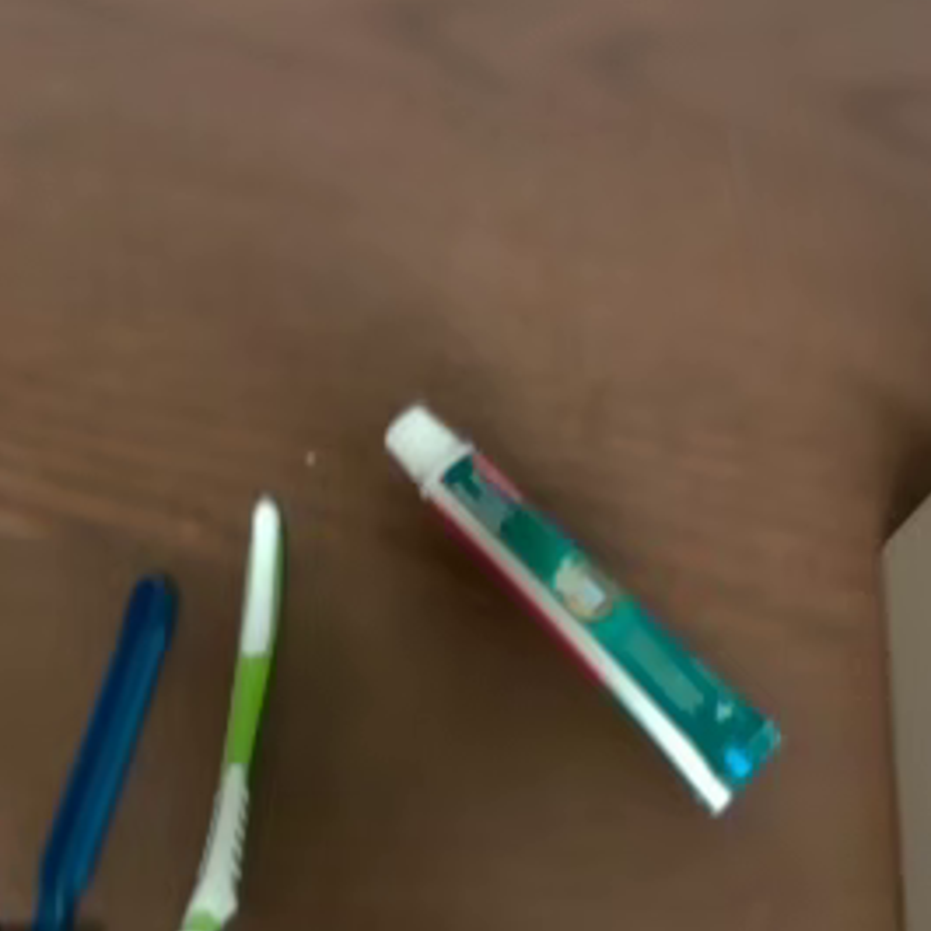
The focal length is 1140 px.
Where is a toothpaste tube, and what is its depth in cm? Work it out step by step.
Position in the image: (705, 726)
Endpoints: (394, 420), (748, 774)
Apparent span = sqrt((748 - 394)^2 + (774 - 420)^2) = 501 px
True span: about 14.5 cm
Distance = focal length * true span / apparent span = 1140 * 14.5 / 501 = 33.0 cm
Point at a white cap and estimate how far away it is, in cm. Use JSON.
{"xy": [425, 446], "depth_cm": 33.9}
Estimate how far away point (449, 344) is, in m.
0.383
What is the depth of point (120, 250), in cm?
38.1
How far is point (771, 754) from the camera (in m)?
0.329
